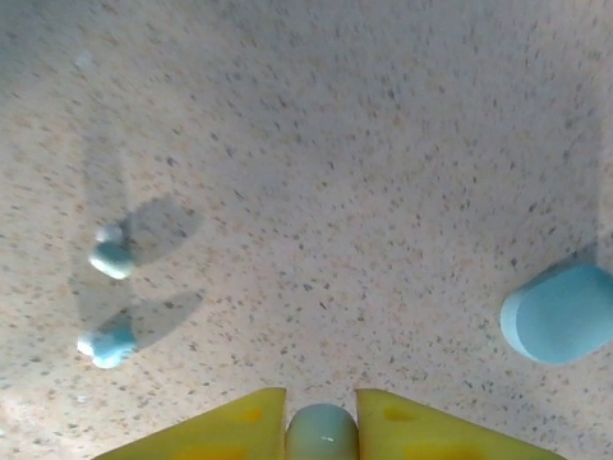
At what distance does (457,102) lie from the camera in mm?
273

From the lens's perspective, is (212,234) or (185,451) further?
(212,234)

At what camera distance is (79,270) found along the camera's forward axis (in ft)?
0.838

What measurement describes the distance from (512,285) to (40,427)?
25.1 cm

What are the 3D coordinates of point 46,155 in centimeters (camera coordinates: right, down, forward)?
(-13.5, -3.9, 26.1)

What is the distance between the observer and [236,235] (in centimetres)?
26.0

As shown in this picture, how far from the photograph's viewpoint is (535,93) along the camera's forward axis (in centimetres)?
27.5

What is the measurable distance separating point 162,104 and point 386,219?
0.133 m

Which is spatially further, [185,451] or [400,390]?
[400,390]

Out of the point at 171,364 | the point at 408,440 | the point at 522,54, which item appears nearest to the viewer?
the point at 408,440

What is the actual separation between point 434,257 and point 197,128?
0.143 meters

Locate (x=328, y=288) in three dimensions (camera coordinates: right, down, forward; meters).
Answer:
(0.012, 0.030, 0.260)

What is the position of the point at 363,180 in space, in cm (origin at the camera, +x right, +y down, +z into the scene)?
(3.0, -2.6, 26.6)

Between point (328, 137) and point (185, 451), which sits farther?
point (328, 137)

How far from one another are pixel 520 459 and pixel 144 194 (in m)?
0.232

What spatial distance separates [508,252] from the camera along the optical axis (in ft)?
0.870

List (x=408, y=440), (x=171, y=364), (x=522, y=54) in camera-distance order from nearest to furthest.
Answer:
(x=408, y=440) → (x=171, y=364) → (x=522, y=54)

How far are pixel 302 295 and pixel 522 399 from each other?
12.7 cm

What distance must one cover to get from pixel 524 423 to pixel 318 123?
0.191 metres

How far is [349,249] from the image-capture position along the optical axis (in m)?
0.262

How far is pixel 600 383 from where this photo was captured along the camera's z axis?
26.0cm

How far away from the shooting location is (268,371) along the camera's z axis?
10.00 inches

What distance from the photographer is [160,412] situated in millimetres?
250
